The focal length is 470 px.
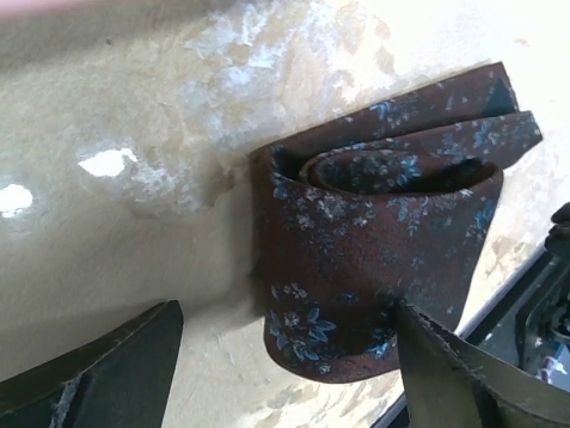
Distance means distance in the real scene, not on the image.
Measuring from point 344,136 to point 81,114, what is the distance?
0.305ft

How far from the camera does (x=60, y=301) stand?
0.418 feet

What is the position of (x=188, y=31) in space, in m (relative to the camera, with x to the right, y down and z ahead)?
(-0.027, -0.051, 0.134)

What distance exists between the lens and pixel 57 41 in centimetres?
11.4

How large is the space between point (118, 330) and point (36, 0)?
0.078 metres

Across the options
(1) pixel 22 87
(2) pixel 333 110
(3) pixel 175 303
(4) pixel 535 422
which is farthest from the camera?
(2) pixel 333 110

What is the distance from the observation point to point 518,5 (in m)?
0.252

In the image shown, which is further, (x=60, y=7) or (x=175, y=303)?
(x=175, y=303)

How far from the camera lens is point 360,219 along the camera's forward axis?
133 millimetres

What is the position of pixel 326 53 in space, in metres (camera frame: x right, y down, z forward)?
(0.015, -0.057, 0.169)

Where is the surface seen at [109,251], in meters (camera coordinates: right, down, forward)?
(-0.049, 0.011, 0.133)

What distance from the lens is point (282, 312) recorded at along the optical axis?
152 millimetres

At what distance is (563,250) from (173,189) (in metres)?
0.116

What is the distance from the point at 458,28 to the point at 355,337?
0.519 ft

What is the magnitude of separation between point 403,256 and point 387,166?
0.044 m

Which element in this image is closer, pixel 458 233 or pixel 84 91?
pixel 84 91

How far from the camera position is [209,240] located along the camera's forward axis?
15.5 cm

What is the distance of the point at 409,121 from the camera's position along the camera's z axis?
20.2 cm

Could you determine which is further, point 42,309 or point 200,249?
point 200,249

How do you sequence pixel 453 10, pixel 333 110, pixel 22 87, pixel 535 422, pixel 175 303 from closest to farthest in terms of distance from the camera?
pixel 535 422 → pixel 22 87 → pixel 175 303 → pixel 333 110 → pixel 453 10

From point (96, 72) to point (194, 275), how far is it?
2.65 inches

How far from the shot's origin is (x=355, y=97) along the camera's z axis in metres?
0.184

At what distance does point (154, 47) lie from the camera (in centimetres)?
12.9
